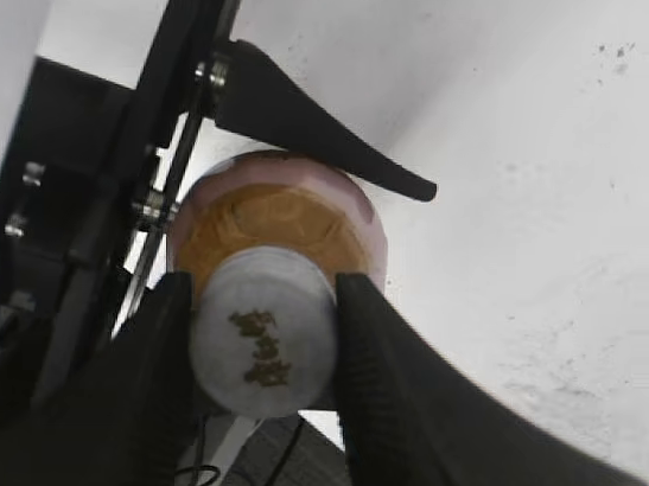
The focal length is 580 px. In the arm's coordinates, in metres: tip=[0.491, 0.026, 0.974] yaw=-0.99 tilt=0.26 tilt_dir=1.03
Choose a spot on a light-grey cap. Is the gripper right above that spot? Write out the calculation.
Light-grey cap: at (260, 333)
Where the gripper would land: (266, 317)
Gap right in the picture ≈ 0.000 m
Gap up in the picture ≈ 0.004 m
Picture right, in the arm's axes = (cos(yaw), sin(yaw)) = (cos(-0.99), sin(-0.99)) = (0.549, -0.836)
Picture up, in the arm's axes = (-sin(yaw), cos(yaw)) = (0.836, 0.549)
Move = gap right × picture right + gap up × picture up = 0.000 × (0.549, -0.836) + 0.004 × (0.836, 0.549) = (0.003, 0.002) m
Goal = tip + move = (0.491, 0.026) + (0.003, 0.002) = (0.494, 0.028) m
Distance to move = √(0.003² + 0.002²) = 0.004 m
Lined up (within 0.02 m)? 0.004 < 0.02, so yes
